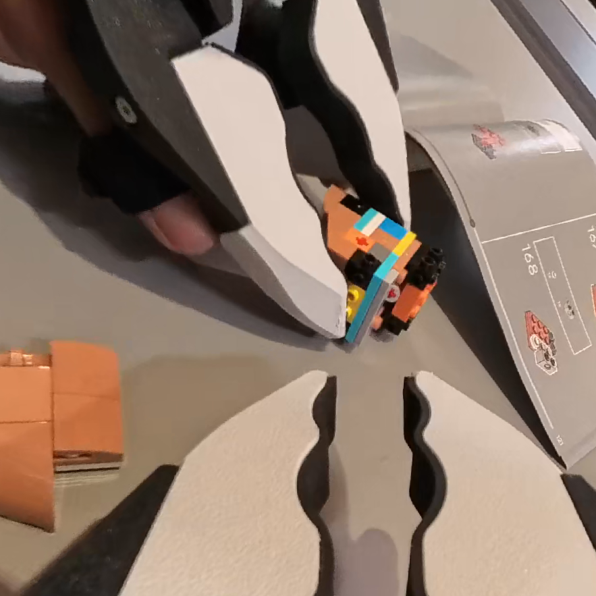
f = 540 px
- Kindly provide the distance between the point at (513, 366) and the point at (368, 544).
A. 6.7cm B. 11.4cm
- B
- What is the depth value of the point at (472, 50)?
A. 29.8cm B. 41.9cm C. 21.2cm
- B
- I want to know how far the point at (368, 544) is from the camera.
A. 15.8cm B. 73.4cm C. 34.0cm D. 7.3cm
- A
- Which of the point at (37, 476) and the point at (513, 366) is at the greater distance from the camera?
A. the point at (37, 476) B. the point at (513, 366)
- B
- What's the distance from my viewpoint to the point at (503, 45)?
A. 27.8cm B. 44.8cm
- B
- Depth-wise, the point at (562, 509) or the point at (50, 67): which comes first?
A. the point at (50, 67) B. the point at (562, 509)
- B
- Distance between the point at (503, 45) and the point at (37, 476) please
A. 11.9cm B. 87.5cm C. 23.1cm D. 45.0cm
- D
